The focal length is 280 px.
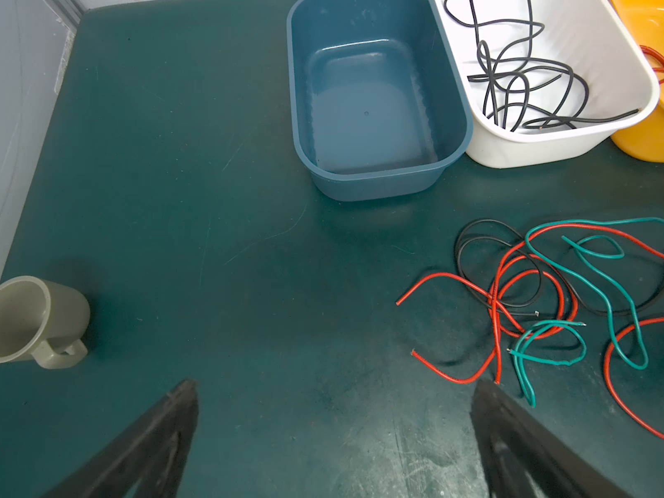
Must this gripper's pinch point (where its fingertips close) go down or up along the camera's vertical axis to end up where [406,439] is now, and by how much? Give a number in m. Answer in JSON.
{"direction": "down", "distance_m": 0.100}

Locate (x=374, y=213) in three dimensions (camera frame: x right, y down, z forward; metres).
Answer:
(0.046, -0.036, 0.299)

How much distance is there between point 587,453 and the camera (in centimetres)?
22.5

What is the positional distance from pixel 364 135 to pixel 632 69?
0.841 feet

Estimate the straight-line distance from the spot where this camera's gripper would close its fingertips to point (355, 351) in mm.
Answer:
171

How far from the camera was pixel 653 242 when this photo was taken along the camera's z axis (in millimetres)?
269

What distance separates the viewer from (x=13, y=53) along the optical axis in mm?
366

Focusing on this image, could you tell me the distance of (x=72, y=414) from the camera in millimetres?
261

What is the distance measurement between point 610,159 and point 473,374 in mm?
267

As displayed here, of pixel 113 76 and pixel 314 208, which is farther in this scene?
pixel 113 76

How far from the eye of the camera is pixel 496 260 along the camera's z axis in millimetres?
275

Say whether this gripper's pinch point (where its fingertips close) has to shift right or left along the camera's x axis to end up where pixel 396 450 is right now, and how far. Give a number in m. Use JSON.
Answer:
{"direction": "right", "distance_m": 0.055}

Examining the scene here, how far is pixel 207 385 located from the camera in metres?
0.260

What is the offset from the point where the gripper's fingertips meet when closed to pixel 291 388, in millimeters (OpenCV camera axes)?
(-36, 69, 159)

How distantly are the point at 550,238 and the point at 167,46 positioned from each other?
0.550m

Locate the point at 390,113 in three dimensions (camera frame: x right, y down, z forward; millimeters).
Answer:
(71, -153, 330)

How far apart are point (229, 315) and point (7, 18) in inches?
19.33

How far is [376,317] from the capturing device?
0.267m

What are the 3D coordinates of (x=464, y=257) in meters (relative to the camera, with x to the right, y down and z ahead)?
(0.132, 0.007, 0.278)

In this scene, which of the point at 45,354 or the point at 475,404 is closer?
the point at 475,404

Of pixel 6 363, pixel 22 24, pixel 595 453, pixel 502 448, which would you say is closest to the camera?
pixel 502 448

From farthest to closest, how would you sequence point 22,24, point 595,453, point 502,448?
1. point 22,24
2. point 595,453
3. point 502,448

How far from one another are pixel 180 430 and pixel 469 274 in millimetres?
261

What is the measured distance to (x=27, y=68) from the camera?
1.259 feet

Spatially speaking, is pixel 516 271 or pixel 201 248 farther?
pixel 201 248

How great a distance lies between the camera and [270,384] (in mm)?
257

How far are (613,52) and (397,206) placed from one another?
253mm
